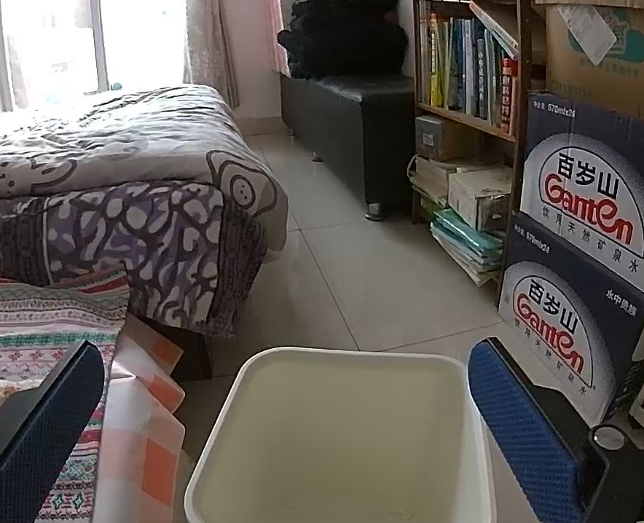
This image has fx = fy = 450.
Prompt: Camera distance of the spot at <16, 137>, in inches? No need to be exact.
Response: 31 in

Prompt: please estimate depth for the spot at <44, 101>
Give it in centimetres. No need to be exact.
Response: 228 cm

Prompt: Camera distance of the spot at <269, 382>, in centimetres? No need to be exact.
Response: 44 cm

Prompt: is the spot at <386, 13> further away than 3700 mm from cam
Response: no

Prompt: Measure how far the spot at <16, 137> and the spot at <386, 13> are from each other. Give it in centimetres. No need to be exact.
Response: 155 cm

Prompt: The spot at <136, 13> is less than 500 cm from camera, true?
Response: yes

